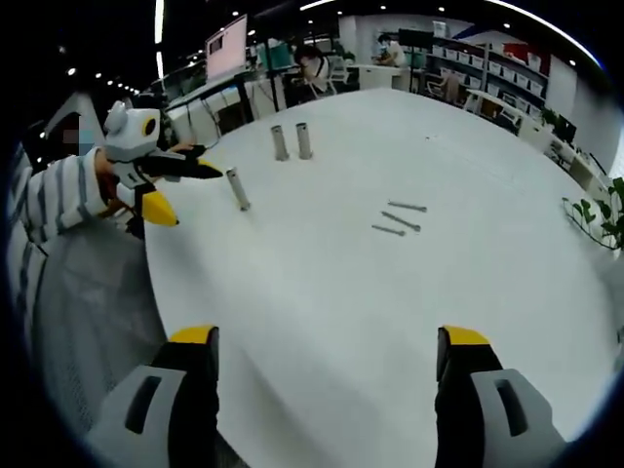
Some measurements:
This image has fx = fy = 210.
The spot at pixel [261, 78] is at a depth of 1506 mm.
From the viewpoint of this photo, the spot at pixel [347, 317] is 171 mm away.
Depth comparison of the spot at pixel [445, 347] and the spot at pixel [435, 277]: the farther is the spot at pixel [435, 277].
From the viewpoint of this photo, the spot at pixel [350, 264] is 206 mm away.
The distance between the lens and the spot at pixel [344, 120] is 479 mm.
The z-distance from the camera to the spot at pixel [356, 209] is 257 mm.
